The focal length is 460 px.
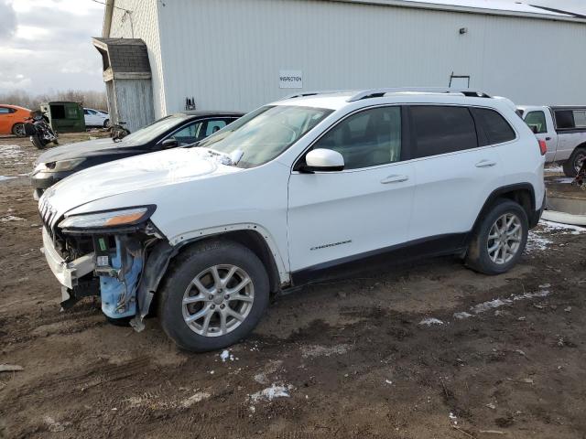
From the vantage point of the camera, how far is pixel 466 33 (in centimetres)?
1728

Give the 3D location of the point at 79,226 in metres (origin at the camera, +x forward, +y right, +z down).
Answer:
(2.93, -1.36, 0.04)

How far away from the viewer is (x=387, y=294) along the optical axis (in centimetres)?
441

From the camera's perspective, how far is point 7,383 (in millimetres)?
3025

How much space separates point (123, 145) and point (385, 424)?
5.93 meters

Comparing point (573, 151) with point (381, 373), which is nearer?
point (381, 373)

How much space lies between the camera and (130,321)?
316 centimetres

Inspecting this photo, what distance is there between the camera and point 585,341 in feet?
11.7

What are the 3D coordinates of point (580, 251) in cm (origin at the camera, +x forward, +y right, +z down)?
(565, 353, 39)

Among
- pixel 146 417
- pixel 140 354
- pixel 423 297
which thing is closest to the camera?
pixel 146 417

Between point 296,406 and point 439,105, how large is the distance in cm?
301

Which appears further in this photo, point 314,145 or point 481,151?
point 481,151

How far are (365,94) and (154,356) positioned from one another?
107 inches

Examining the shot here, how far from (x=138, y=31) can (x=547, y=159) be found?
1361 centimetres

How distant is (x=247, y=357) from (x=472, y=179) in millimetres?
2676

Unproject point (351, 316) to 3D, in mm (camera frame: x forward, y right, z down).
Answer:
(3975, 502, 842)

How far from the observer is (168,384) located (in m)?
3.04

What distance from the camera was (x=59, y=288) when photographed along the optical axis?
447cm

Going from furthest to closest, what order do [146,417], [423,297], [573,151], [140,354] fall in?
[573,151], [423,297], [140,354], [146,417]

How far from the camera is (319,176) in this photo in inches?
139

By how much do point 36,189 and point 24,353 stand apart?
152 inches

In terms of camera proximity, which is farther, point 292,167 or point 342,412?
point 292,167

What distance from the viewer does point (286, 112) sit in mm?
4207
